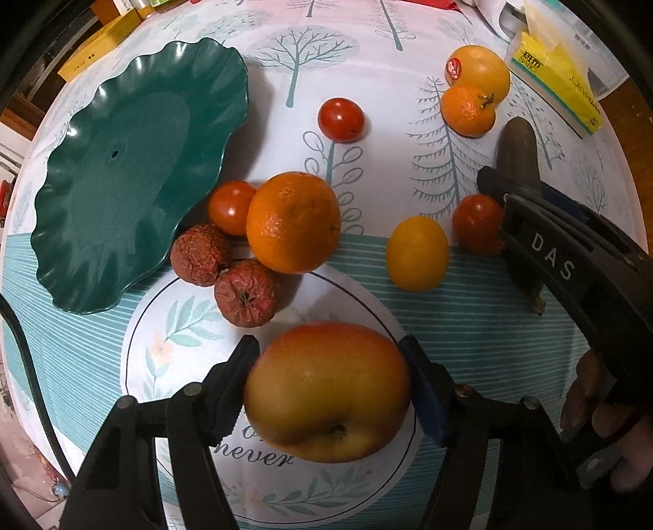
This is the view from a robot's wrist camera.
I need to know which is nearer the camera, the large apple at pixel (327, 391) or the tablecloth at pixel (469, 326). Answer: large apple
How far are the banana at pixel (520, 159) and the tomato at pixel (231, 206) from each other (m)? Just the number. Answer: 0.169
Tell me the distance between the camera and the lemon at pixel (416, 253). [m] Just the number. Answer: 0.105
